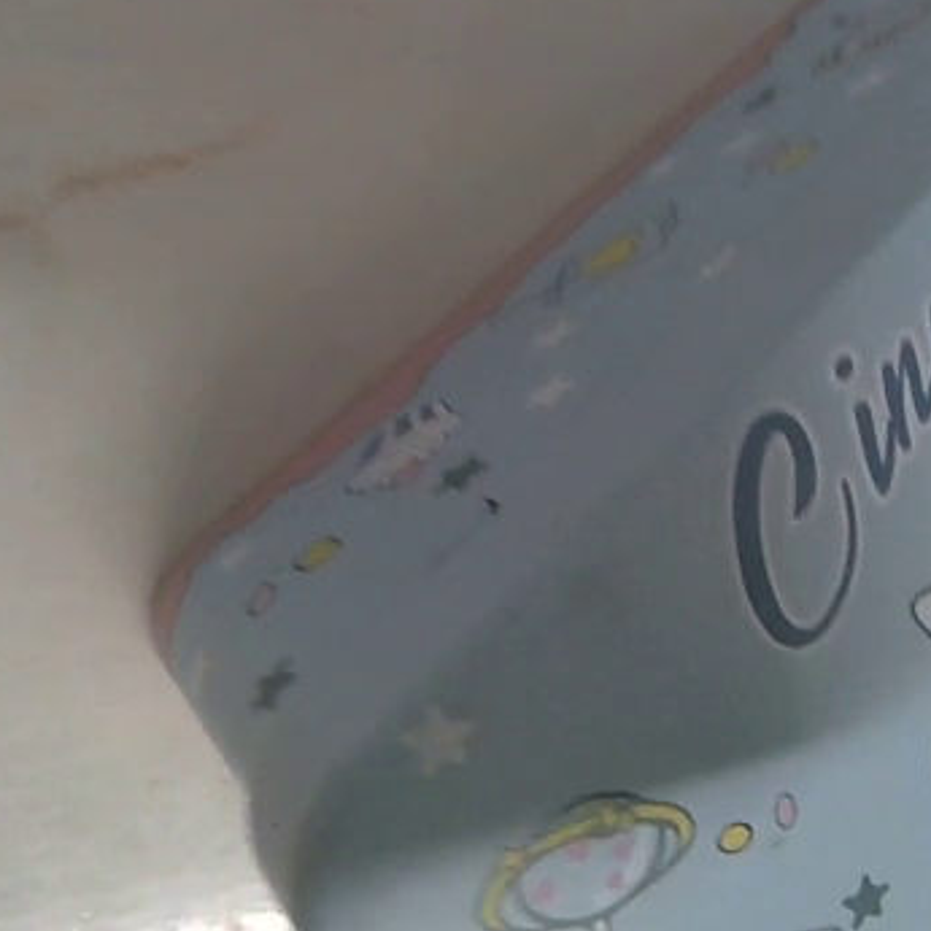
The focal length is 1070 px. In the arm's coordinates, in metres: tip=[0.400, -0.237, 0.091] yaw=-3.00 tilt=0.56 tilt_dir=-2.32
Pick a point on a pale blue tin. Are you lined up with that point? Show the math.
Pale blue tin: at (635, 700)
Going straight down, the gripper lands at: (437, 849)
Gap right in the image ≈ 0.011 m
Gap up in the image ≈ 0.016 m
Image right, in the arm's axes = (cos(yaw), sin(yaw)) = (cos(-3.00), sin(-3.00)) = (-0.990, -0.141)
Image up, in the arm's axes = (-sin(yaw), cos(yaw)) = (0.141, -0.990)
Move = gap right × image right + gap up × image up = 0.011 × (-0.990, -0.141) + 0.016 × (0.141, -0.990) = (-0.009, -0.017) m
Goal = tip + move = (0.400, -0.237) + (-0.009, -0.017) = (0.391, -0.254) m
Distance to move = √((-0.009)² + (-0.017)²) = 0.019 m
Lined up (within 0.02 m)? 0.019 < 0.02, so yes
